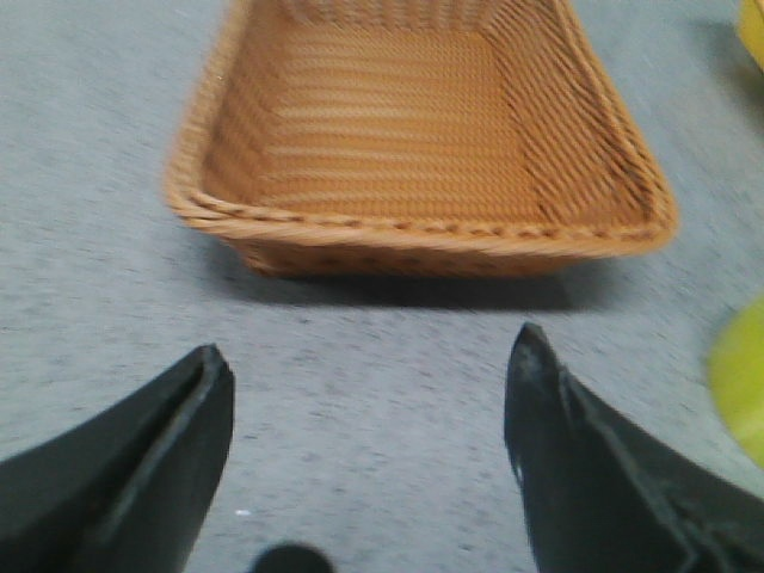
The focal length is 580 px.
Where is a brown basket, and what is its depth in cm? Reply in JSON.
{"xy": [370, 136], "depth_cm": 38.9}
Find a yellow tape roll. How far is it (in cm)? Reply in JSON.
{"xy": [735, 361], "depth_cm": 28.0}
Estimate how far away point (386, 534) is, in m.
0.23
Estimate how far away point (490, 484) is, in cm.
24.8
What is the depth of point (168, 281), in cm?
30.1
